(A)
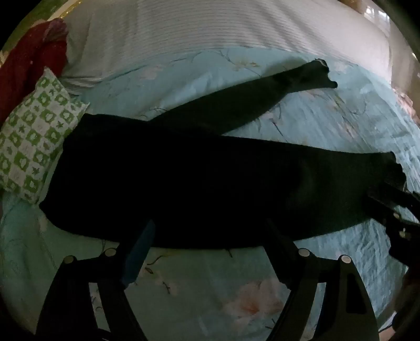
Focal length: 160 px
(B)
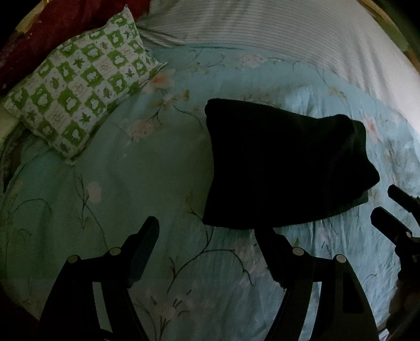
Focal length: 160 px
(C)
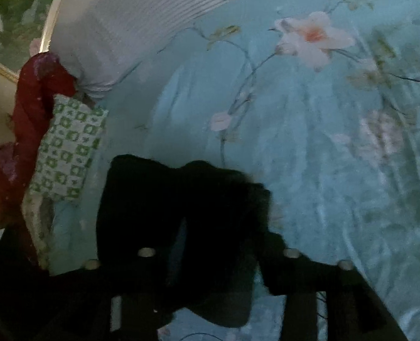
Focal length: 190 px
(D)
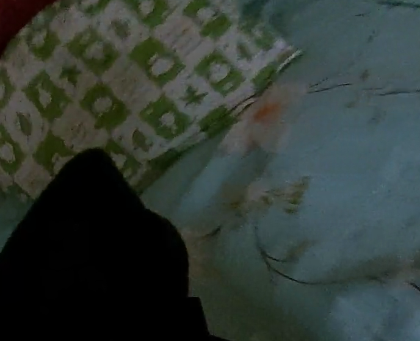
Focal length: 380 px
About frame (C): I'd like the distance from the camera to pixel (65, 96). 476 mm.
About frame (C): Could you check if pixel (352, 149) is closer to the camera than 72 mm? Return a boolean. False
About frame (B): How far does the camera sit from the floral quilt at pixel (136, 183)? 206 mm.
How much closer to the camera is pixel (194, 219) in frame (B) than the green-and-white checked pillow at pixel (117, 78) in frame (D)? 176 mm.
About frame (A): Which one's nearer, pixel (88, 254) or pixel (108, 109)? Pixel (88, 254).
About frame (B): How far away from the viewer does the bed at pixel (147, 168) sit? 217 mm.
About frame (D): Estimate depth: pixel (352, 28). 341 mm.
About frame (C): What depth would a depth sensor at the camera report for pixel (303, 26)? 181 mm.
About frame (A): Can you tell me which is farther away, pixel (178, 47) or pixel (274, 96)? Pixel (178, 47).
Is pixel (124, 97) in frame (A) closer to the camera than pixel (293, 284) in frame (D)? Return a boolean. False
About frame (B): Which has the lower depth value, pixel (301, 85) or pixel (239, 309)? Pixel (239, 309).
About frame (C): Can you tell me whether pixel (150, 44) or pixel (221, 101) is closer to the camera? Pixel (221, 101).
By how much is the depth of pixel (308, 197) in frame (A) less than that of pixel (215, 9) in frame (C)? 108 mm.
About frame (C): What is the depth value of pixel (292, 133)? 174 mm.
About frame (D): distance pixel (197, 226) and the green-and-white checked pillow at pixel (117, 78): 164 mm.
